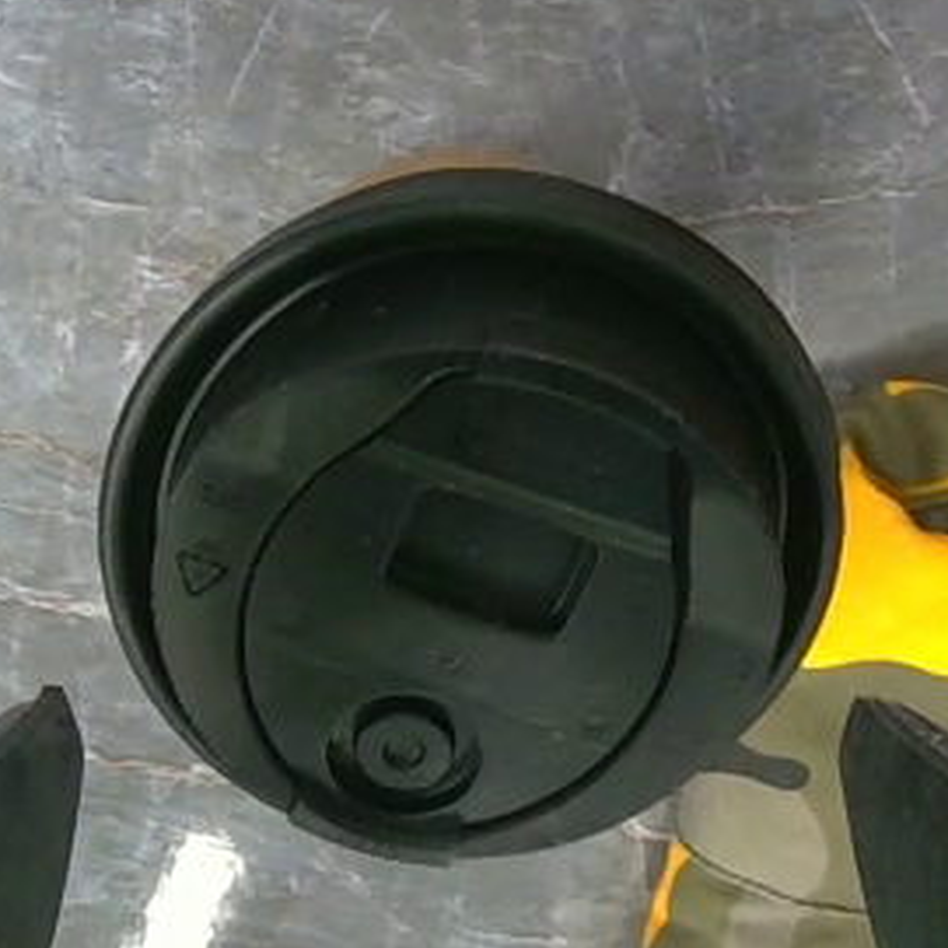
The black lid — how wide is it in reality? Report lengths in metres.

0.084 metres.

